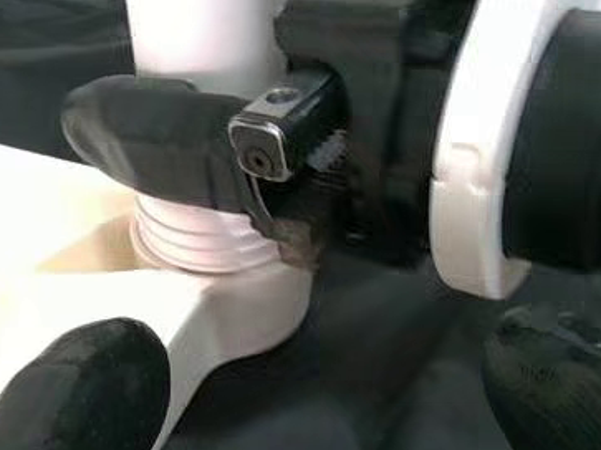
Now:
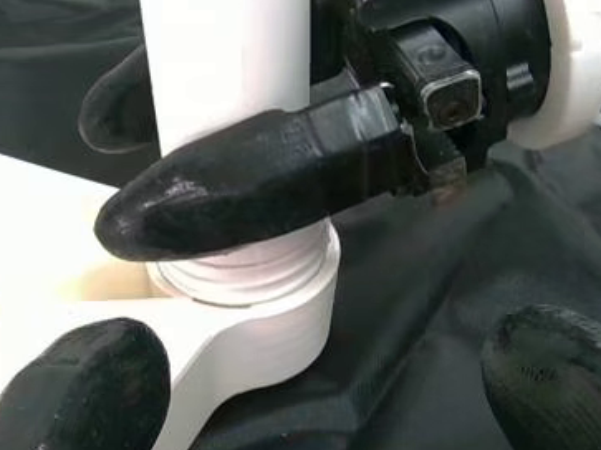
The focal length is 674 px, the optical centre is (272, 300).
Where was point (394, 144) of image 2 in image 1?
moved
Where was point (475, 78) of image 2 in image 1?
moved
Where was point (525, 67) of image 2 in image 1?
moved
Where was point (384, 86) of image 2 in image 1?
moved
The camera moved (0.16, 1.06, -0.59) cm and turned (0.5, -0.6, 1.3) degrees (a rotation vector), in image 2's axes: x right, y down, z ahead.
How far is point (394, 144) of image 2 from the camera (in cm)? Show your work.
Match in image 1: it moved, so can't triangulate
Depth by eye: about 12.7 cm
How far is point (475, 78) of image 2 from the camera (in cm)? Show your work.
Match in image 1: it moved, so can't triangulate
Depth by eye: about 12.1 cm
